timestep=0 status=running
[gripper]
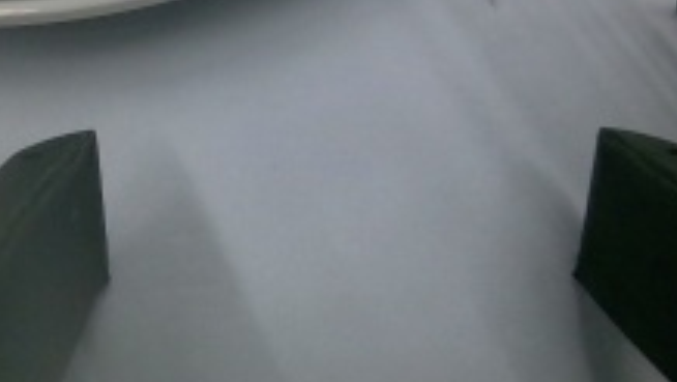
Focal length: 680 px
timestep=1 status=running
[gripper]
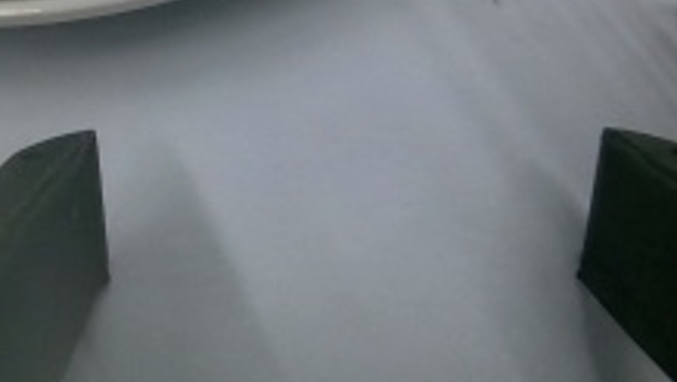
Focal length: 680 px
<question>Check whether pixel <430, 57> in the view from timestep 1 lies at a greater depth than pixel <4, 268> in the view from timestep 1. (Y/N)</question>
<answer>Y.</answer>
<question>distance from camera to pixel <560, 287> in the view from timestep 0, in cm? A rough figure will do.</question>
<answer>Approx. 11 cm.</answer>
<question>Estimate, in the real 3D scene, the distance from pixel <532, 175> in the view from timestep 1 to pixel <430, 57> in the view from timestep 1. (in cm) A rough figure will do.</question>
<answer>Approx. 3 cm.</answer>
